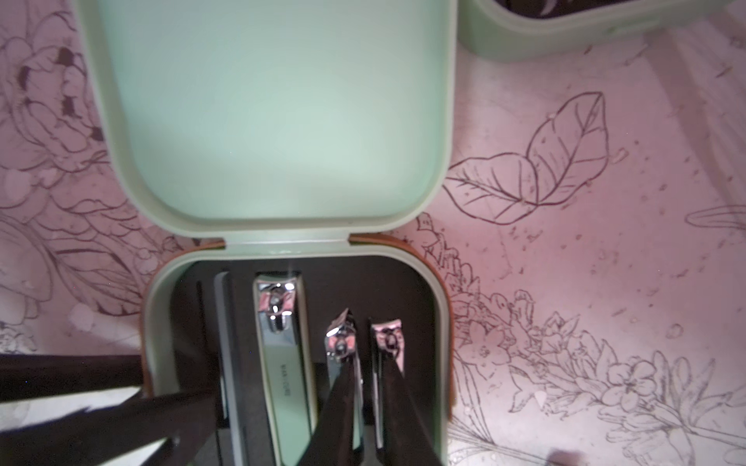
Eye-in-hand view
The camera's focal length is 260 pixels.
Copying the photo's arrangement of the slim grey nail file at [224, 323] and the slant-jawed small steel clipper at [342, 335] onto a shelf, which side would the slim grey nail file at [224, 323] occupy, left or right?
left
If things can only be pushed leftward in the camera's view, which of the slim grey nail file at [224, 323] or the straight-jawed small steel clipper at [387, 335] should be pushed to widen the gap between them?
the slim grey nail file
